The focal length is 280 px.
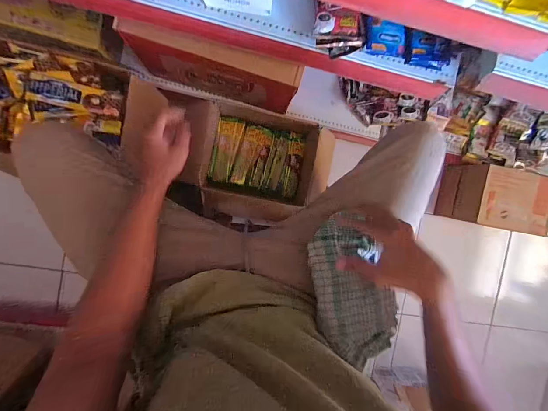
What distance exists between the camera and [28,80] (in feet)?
1.981

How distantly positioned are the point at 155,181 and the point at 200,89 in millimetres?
415

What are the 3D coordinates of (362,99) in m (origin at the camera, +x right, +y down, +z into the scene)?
(0.275, -0.327, 0.836)

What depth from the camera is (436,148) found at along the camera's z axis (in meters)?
0.460

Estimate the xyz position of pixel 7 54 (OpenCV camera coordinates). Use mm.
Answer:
(-581, -330, 628)

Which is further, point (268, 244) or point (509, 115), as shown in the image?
point (509, 115)

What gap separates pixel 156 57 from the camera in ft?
2.153

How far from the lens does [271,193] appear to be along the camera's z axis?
0.921 meters

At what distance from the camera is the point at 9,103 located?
2.135 feet

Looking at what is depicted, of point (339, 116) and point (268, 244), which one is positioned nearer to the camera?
point (268, 244)

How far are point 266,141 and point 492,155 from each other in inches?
29.98

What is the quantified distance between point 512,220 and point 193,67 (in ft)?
3.415

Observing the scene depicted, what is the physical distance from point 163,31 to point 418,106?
2.363ft

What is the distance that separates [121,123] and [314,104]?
1.888 feet

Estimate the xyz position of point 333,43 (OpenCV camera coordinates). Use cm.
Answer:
(11.6, -31.1, 52.3)

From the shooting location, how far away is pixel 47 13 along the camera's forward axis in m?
0.669

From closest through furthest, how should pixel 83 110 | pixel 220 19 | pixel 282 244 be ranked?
1. pixel 282 244
2. pixel 220 19
3. pixel 83 110

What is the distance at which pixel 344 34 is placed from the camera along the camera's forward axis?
50.8 cm

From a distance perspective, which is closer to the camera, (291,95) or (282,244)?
(282,244)

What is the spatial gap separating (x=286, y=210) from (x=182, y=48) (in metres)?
0.488

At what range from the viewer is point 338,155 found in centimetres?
86.5

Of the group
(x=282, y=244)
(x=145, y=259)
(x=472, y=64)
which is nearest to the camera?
(x=145, y=259)

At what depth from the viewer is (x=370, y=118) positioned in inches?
33.89
